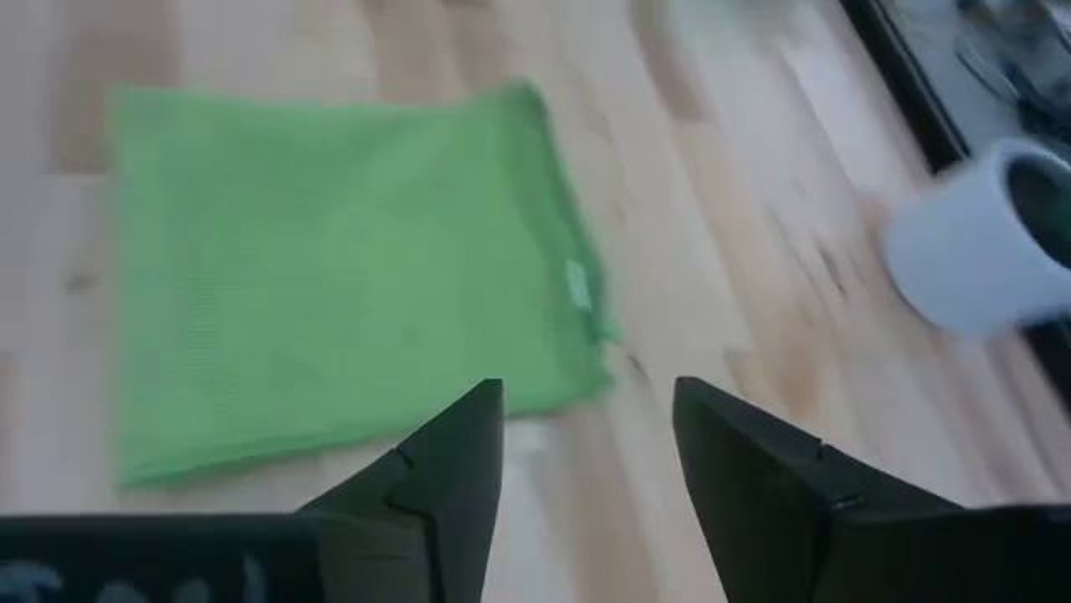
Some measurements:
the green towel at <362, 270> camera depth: 24 centimeters.
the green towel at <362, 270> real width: 21 centimeters.
